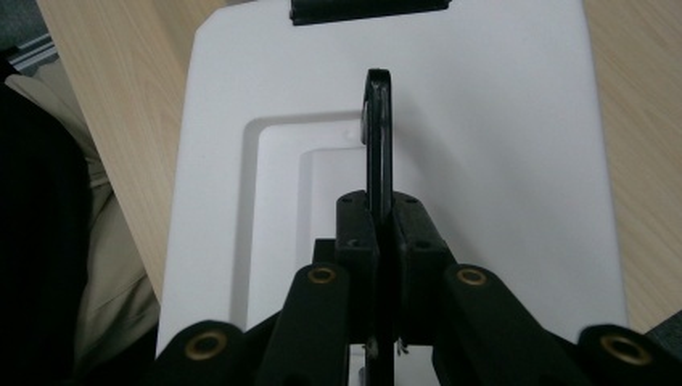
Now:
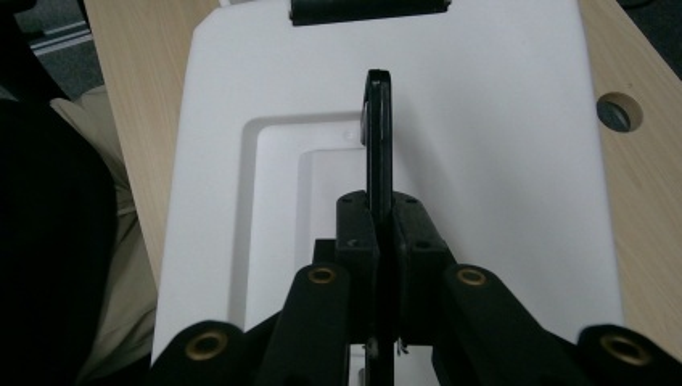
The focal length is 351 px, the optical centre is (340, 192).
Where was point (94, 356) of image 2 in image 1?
[88, 334]
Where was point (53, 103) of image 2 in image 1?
[8, 80]
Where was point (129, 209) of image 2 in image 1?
[103, 181]
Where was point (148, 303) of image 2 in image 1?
[138, 269]
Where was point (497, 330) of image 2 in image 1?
on the gripper
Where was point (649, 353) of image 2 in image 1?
on the gripper
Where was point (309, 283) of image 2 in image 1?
on the gripper
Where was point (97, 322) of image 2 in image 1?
[84, 296]
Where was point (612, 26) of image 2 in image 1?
out of view
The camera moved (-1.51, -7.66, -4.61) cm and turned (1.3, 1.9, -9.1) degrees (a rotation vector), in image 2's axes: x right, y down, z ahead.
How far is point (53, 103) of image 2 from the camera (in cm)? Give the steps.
In image 1: (8, 80)
Lens distortion: small
Without the rotation = (8, 80) rotated by (-1.3, -1.9, 9.1) degrees = (10, 32)
Disparity in y = 32 - 103 = -71 px
Pixels from centre = 32 - 192 = -160 px
Depth = (focal length × move down - pixels from centre × move ahead) / disparity = (351 × (-7.66) - (-160) × (-4.61)) / (-71) = (-2688.66 - 737.6) / (-71) = -3426.26 / (-71) = 48.3 cm
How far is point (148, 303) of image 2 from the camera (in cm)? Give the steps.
In image 1: (138, 269)
Lens distortion: small
Without the rotation = (138, 269) rotated by (-1.3, -1.9, 9.1) degrees = (111, 244)
Disparity in y = 244 - 303 = -59 px
Pixels from centre = 244 - 192 = 52 px
Depth = (focal length × move down - pixels from centre × move ahead) / disparity = (351 × (-7.66) - 52 × (-4.61)) / (-59) = (-2688.66 - (-239.72)) / (-59) = -2448.94 / (-59) = 41.5 cm
